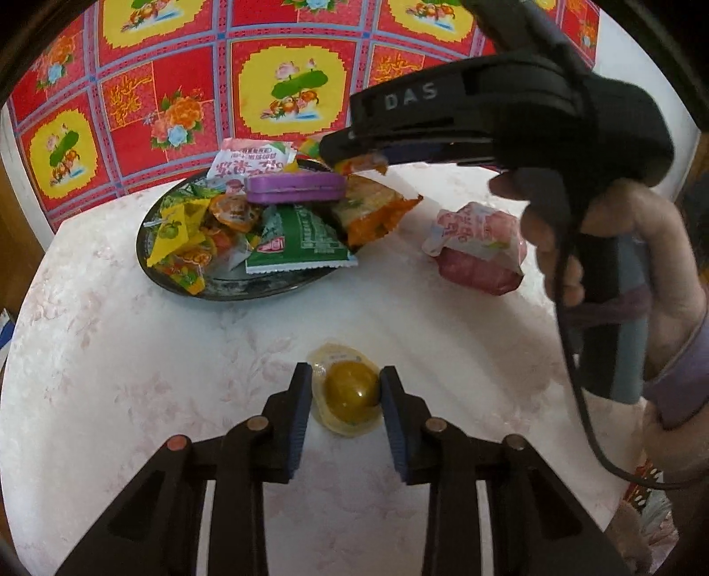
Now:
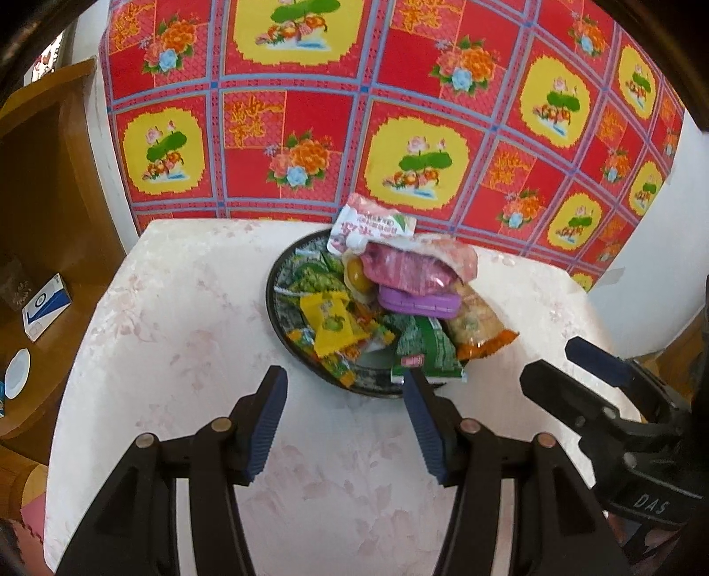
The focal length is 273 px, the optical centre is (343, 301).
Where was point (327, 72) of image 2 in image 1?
[184, 33]
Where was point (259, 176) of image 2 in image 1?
[144, 147]
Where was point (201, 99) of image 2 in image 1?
[84, 95]
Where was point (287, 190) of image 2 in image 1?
[172, 152]
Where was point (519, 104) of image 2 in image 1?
[388, 7]
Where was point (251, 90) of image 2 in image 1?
[123, 71]
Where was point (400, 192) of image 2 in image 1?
[281, 120]
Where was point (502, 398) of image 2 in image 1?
[430, 290]
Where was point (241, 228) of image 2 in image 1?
[133, 198]
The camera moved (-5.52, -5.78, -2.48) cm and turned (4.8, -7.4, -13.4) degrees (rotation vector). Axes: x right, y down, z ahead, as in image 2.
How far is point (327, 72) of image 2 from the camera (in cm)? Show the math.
In image 1: (184, 33)
Lens distortion: too large to triangulate
Depth ≈ 18.5 cm
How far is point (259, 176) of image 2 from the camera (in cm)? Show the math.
In image 1: (144, 147)
Lens distortion: too large to triangulate
Depth ≈ 26.9 cm
